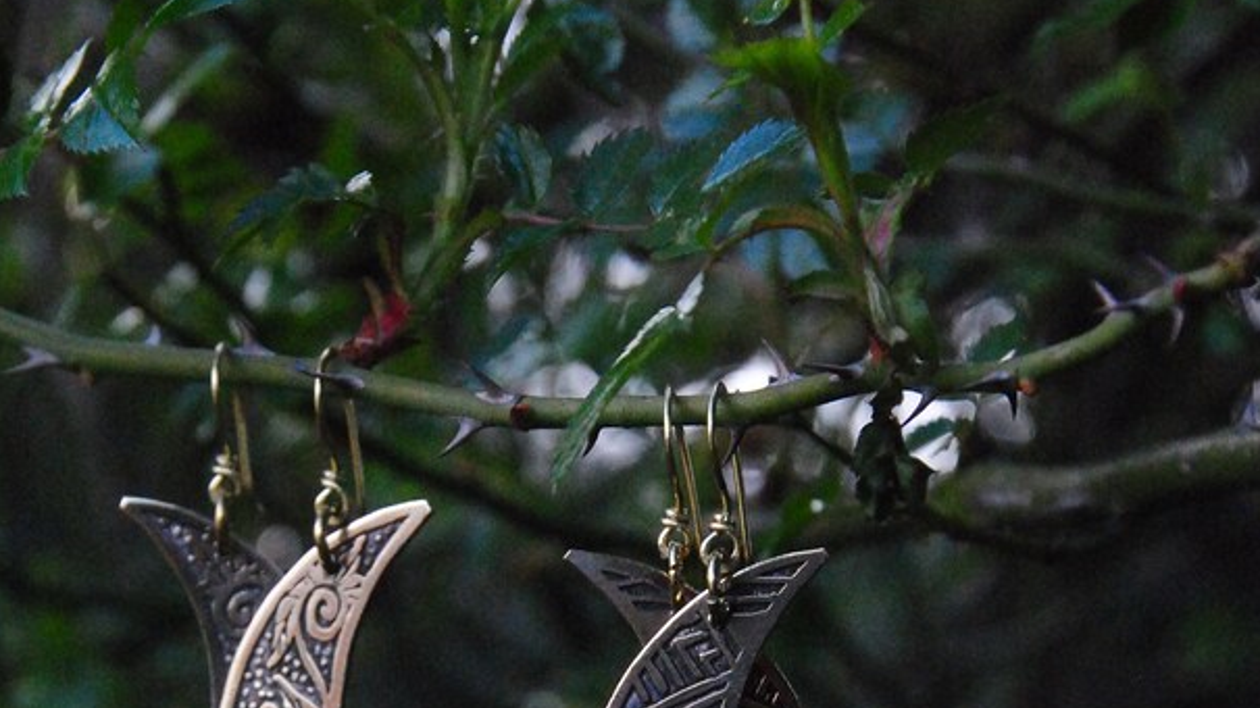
What's the distance from my viewpoint to the earring hook loop near (332, 477)?
A) 52.8 cm
B) 27.1 cm
B) 27.1 cm
Whats the length of the earring hook loop near (332, 477)
Measure in centimeters.
2.0 cm
